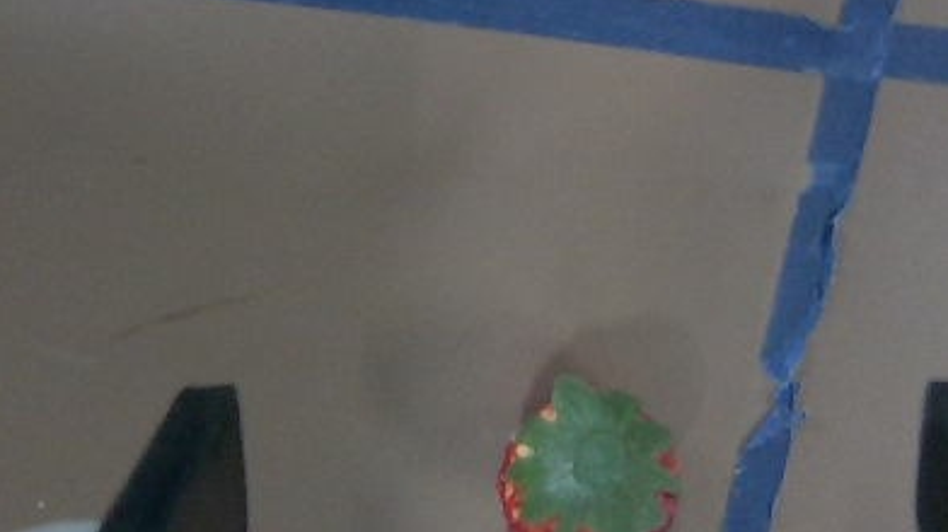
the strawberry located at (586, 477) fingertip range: 2.8 cm
